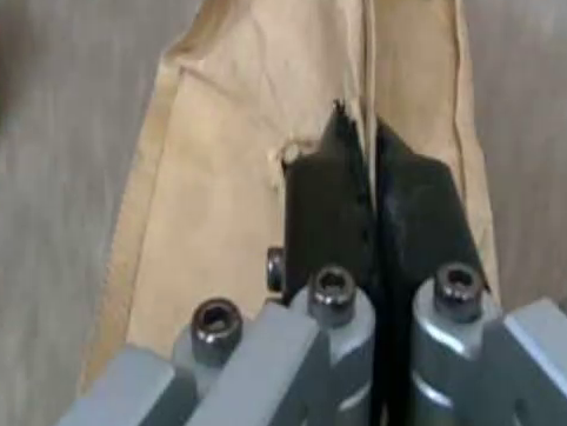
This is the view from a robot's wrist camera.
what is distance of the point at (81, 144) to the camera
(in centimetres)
21.1 centimetres
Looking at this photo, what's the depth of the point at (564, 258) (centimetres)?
19.1 centimetres
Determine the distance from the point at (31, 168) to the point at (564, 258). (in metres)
0.185 metres
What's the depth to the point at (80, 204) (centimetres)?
20.1 centimetres
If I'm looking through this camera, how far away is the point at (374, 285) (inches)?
4.0 inches
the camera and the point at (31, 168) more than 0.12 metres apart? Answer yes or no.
Yes
